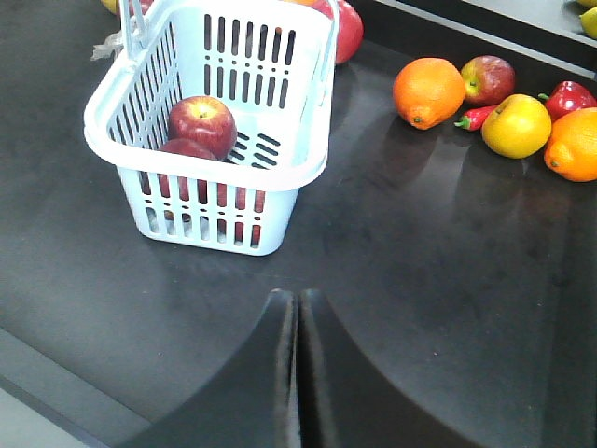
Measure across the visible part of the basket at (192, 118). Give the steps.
Real size ≈ 19.9 cm
Endpoints: (84, 110), (330, 130)
Size in pixels = √((330 − 84)² + (130 − 110)²) = 247 px
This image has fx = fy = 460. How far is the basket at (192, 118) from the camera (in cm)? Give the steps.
Depth = focal length × real size / size in pixels = 460 × 19.9 / 247 = 37.1 cm
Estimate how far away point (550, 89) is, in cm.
70.9
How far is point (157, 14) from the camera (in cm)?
48.5
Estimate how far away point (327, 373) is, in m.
0.08
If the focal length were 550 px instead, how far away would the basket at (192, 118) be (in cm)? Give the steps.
Depth = focal length × real size / size in pixels = 550 × 19.9 / 247 = 44.3 cm
